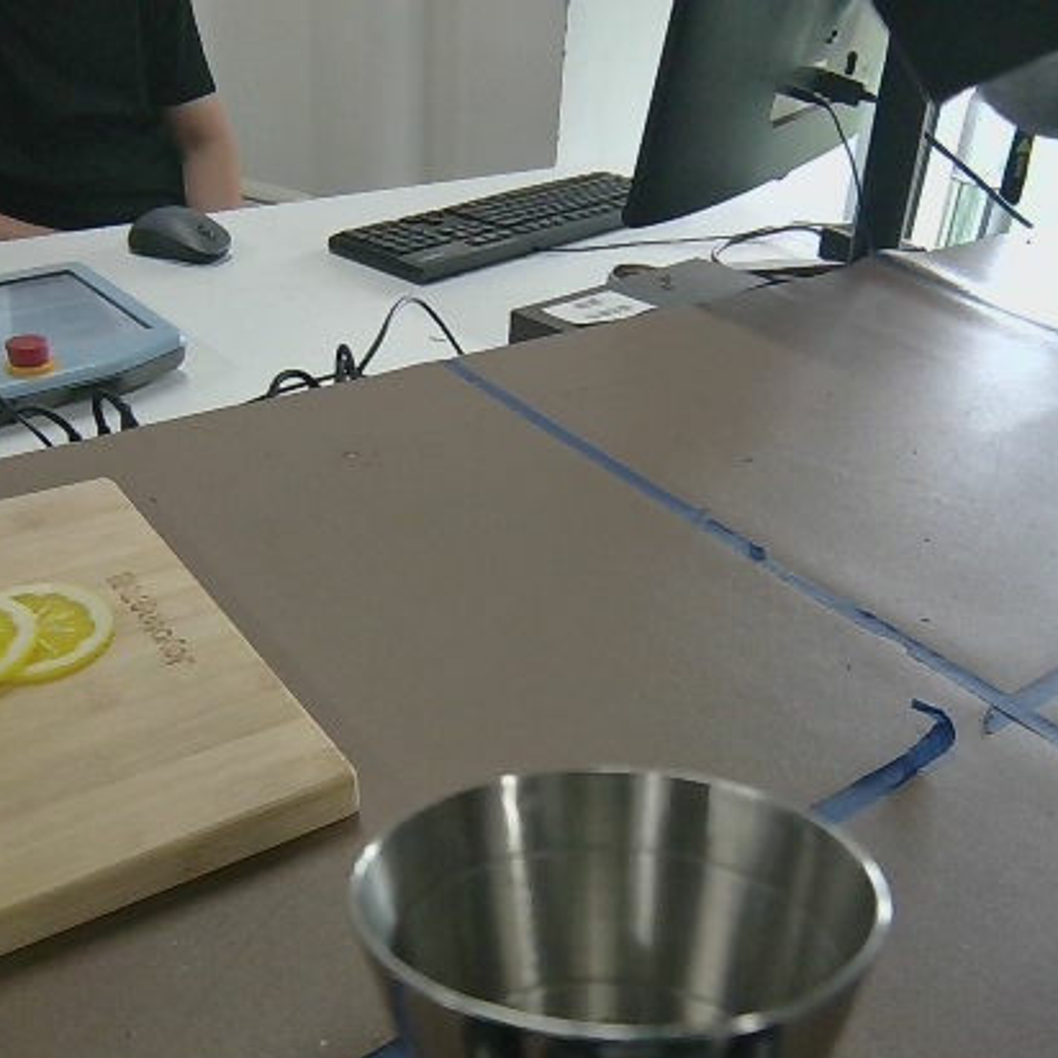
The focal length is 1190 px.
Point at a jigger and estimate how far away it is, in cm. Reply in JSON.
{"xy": [622, 956], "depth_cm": 14.5}
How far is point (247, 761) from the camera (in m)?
0.385
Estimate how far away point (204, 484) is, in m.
0.577
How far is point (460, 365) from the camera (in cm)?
71.6
